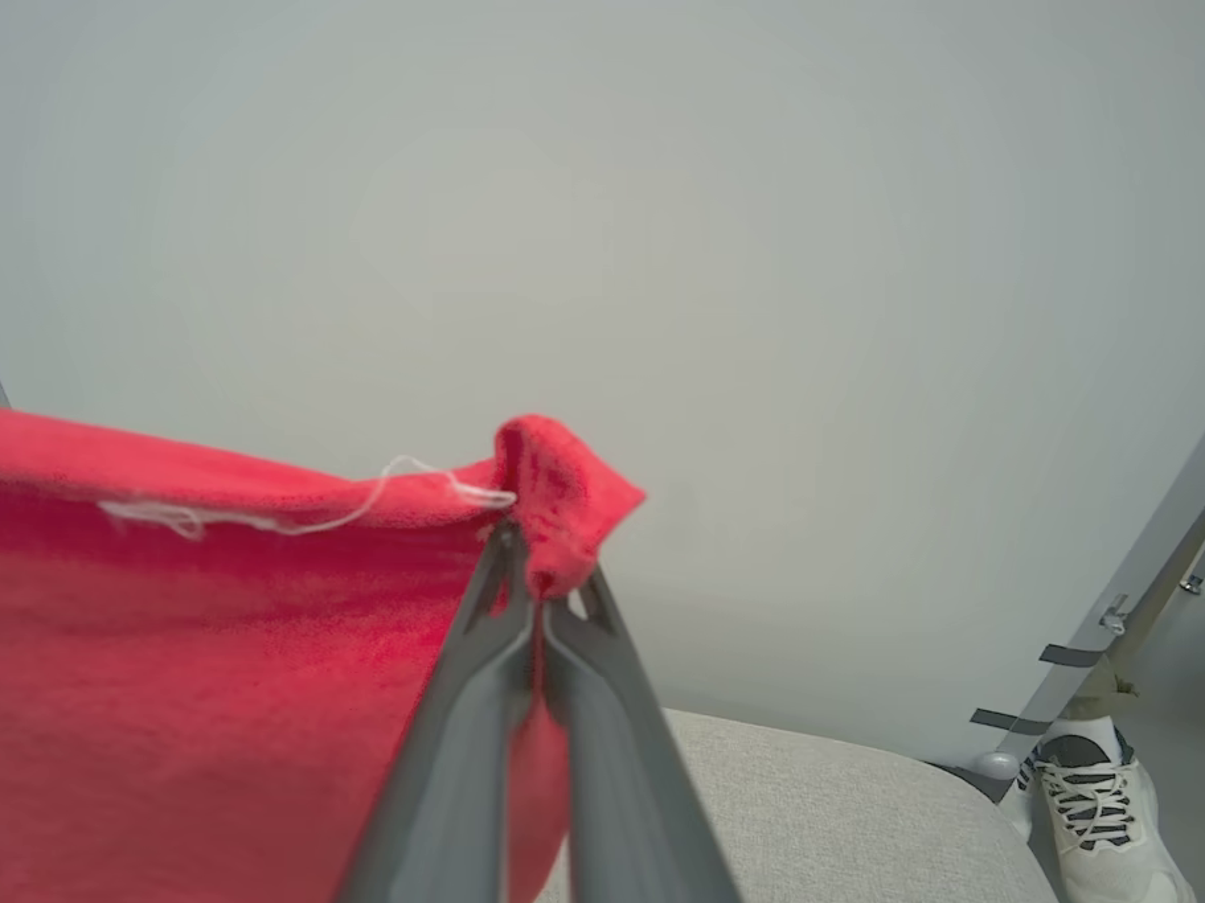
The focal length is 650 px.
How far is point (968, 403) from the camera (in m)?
0.460
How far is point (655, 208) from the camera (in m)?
0.461
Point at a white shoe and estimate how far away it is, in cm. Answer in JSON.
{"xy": [1106, 834], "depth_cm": 72.0}
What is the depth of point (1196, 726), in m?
1.098
